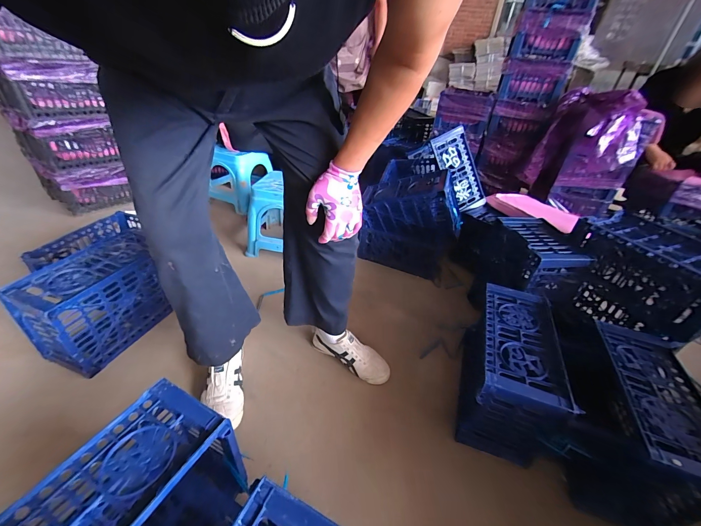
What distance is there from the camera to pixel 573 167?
1281 mm

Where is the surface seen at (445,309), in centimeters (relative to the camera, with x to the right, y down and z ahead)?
(35.2, 17.4, 110.5)

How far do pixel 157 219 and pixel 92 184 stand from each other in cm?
134.8

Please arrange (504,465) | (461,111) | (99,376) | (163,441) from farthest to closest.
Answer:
(461,111)
(99,376)
(504,465)
(163,441)

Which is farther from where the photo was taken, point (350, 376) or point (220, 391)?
point (350, 376)

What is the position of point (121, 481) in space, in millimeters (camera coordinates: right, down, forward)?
(-313, 299, 407)

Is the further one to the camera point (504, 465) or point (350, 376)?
point (350, 376)

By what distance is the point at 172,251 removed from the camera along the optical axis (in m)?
0.48

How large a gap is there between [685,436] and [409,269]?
835 millimetres

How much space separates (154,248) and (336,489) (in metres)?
0.57

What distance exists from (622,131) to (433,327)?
3.446 feet

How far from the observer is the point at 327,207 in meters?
0.54

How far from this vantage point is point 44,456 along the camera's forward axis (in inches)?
23.89

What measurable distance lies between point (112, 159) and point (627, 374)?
201.8cm

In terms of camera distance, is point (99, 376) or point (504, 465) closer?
point (504, 465)

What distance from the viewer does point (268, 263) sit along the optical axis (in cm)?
121.9

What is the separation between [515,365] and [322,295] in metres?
0.45

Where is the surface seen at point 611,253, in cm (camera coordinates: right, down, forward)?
(74.0, -2.7, 84.4)

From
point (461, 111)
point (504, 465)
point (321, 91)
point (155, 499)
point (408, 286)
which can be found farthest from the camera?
point (461, 111)

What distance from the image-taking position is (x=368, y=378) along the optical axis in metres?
0.79

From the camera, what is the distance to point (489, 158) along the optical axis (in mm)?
1538

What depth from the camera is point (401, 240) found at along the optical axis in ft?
3.96

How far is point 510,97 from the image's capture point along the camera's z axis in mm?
1378
